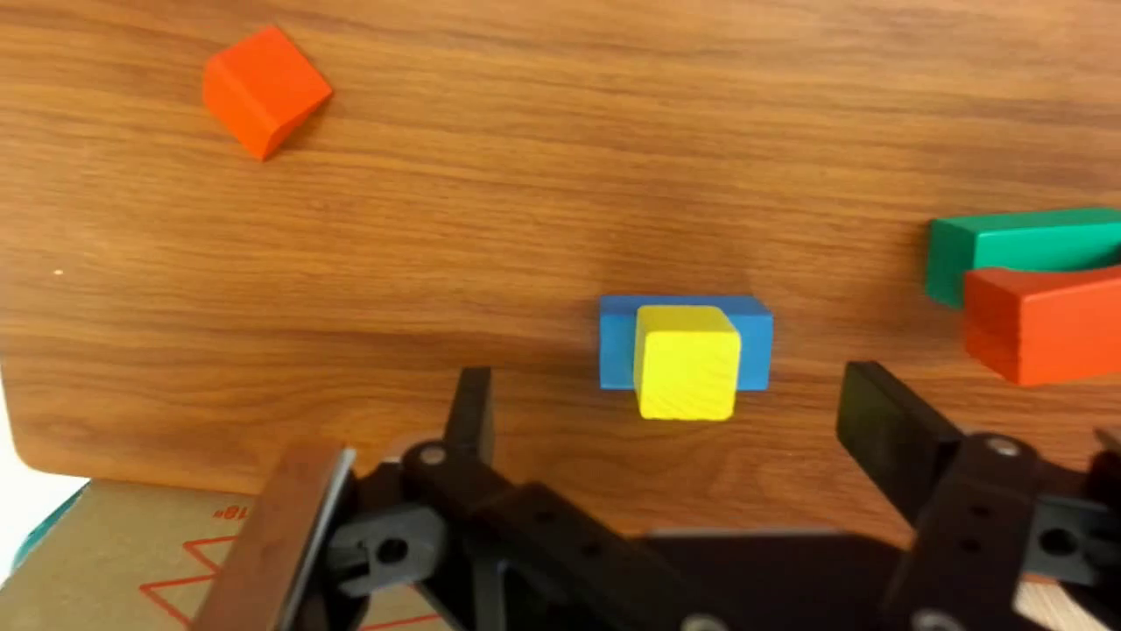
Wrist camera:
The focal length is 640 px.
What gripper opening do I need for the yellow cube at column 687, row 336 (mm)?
34 millimetres
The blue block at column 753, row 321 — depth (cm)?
Somewhere near 24.1 centimetres.
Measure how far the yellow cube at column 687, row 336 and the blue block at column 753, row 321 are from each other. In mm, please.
Roughly 44 millimetres in a straight line.
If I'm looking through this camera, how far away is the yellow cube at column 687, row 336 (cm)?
About 21.0 centimetres.
